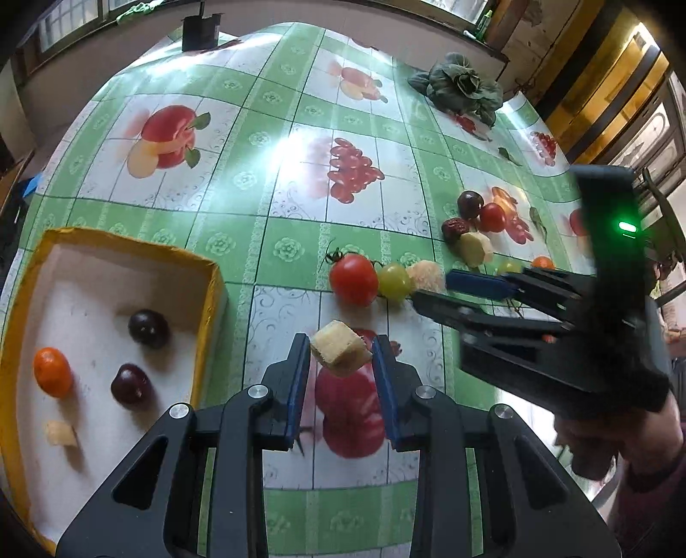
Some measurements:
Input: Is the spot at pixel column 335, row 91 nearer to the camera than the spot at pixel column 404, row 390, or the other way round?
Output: The spot at pixel column 404, row 390.
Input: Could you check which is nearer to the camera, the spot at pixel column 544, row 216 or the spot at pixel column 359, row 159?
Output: The spot at pixel column 359, row 159.
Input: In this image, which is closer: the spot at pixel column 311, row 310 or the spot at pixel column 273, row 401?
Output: The spot at pixel column 273, row 401.
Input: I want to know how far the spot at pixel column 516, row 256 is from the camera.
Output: 25.0 centimeters.
